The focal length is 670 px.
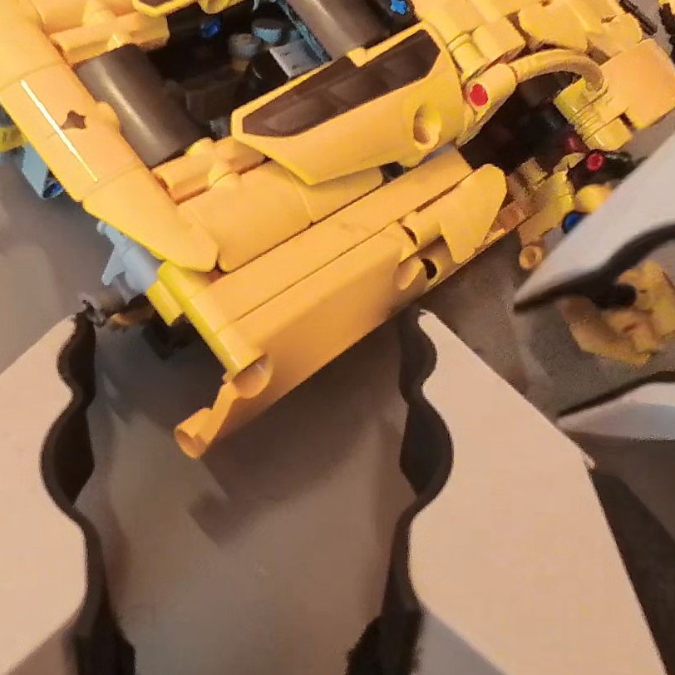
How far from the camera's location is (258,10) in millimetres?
152

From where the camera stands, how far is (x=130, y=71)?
12.4 centimetres

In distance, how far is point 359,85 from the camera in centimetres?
14.0

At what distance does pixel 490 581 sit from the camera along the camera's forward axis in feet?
0.250

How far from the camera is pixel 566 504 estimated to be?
0.089 m

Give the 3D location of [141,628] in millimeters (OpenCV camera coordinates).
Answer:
(-42, 61, 132)

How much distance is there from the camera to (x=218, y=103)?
0.149 metres

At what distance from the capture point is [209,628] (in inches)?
5.48

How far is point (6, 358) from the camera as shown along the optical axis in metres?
0.140

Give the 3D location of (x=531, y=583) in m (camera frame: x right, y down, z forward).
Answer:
(0.021, 0.028, 0.077)

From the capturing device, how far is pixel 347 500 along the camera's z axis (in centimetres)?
17.0
